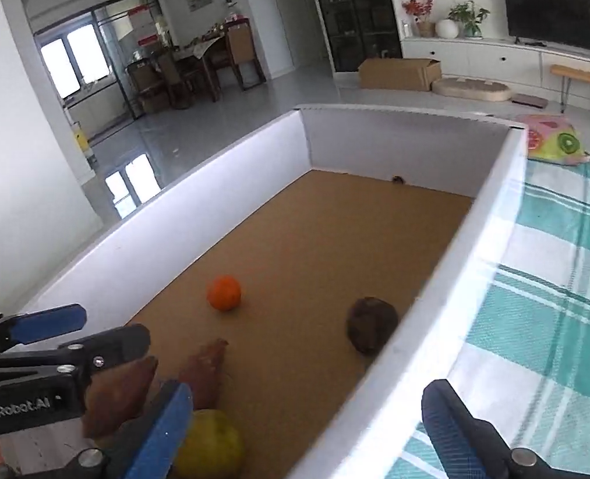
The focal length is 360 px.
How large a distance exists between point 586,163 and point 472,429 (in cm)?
53.9

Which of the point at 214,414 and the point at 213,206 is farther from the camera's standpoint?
the point at 213,206

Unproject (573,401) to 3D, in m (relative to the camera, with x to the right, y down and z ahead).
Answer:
(0.196, 0.106, 0.175)

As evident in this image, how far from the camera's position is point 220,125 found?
118.56 inches

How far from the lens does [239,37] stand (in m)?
3.67

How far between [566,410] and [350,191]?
345mm

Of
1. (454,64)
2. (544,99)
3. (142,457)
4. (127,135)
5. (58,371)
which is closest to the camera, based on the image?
(142,457)

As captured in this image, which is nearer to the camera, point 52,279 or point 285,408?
point 285,408

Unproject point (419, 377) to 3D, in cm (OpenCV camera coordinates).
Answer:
(6.2, 6.7, 15.9)

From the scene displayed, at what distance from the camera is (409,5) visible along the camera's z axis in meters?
2.45

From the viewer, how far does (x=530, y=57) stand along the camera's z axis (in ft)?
6.43

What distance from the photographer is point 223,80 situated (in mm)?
4174

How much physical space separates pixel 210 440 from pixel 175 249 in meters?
0.23

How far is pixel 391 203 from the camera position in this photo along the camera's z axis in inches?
15.94

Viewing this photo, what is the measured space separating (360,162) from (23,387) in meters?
0.44

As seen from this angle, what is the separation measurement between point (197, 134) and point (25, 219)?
5.780ft

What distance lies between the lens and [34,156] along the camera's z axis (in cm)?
146.2

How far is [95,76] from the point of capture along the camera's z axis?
4324 mm

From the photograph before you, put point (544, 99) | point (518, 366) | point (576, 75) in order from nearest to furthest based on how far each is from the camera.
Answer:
point (518, 366) → point (576, 75) → point (544, 99)

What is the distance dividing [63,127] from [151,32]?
2922mm

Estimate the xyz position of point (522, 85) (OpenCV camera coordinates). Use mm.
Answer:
(1673, -1227, 2128)

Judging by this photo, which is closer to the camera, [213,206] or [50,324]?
[50,324]

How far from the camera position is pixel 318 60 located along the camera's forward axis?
14.112ft
